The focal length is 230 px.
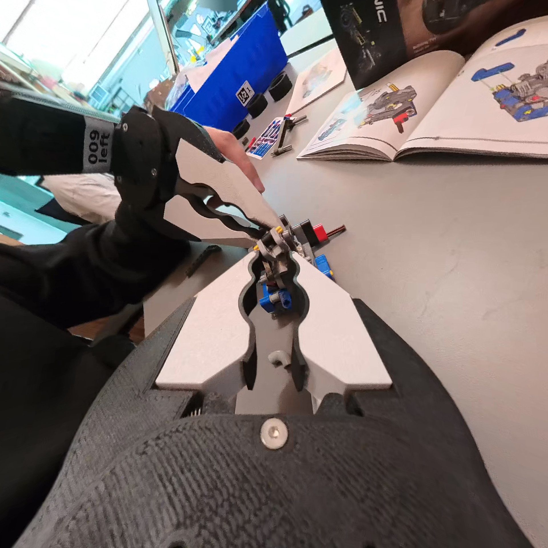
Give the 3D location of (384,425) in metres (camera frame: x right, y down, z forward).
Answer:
(0.025, 0.034, 0.051)

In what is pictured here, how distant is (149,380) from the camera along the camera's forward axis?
64mm

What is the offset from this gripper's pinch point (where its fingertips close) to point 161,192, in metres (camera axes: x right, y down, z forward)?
(-0.091, -0.052, 0.034)

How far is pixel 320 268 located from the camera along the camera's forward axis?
0.170 meters

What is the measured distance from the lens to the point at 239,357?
0.229ft

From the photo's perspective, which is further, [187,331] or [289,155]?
[289,155]

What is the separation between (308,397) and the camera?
0.145 m

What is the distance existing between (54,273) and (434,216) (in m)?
0.474

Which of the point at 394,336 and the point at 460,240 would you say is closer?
the point at 394,336

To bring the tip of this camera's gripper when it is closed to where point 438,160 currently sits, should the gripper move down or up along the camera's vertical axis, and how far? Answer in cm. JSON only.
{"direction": "up", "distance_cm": 6.8}

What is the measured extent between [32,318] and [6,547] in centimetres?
22.0

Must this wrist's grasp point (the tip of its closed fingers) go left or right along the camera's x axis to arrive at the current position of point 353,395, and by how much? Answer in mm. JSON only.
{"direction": "right", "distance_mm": 21}

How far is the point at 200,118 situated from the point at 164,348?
0.564 metres

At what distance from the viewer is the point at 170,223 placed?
0.625ft

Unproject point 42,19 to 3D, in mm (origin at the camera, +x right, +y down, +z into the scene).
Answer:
(-3831, -4213, 3803)

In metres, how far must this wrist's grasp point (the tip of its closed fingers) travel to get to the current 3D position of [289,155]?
0.221

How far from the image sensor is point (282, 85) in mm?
431

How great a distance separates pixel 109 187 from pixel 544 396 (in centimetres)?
129.0

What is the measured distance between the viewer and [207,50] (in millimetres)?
3412

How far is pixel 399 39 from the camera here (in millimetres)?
213

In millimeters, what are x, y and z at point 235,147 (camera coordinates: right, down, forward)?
(-33, -109, 197)

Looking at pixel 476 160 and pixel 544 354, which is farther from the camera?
pixel 476 160

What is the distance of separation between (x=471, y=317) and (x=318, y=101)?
35.9cm

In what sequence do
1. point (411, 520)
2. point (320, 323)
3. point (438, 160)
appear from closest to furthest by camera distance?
point (411, 520) → point (320, 323) → point (438, 160)

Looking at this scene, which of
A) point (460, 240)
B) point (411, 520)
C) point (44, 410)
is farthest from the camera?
point (44, 410)

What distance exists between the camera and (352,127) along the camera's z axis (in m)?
0.224

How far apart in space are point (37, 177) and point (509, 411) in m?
5.234
